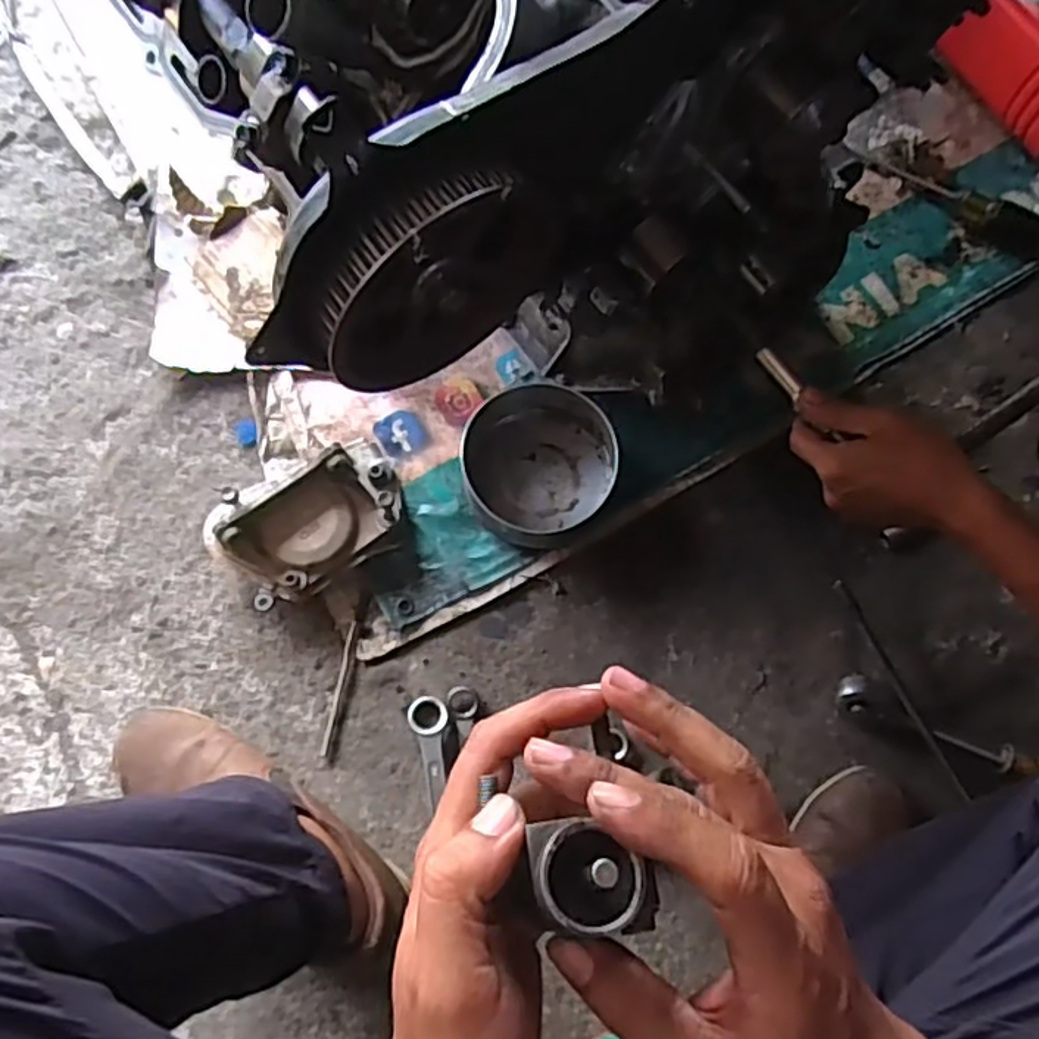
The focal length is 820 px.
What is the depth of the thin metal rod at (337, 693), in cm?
74.8
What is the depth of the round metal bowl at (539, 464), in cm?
78.4
